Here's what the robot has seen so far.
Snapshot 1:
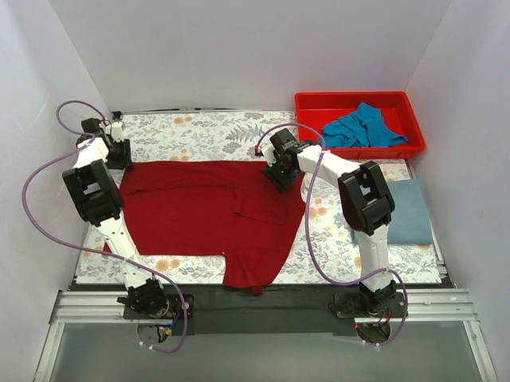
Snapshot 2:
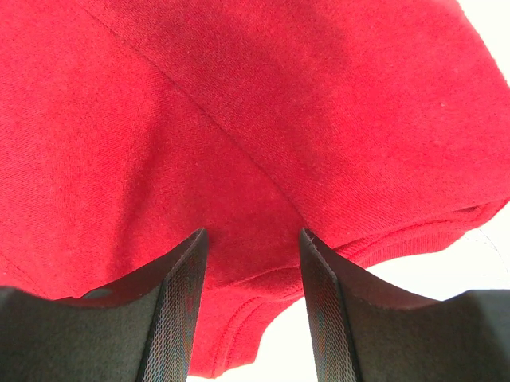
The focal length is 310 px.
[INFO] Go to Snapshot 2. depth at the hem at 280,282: 15.8 centimeters
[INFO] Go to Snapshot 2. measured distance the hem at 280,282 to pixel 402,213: 6.7 centimeters
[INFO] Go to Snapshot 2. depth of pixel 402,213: 13.3 centimeters
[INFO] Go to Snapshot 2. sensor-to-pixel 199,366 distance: 19.6 centimeters
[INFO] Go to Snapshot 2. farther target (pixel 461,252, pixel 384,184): pixel 461,252
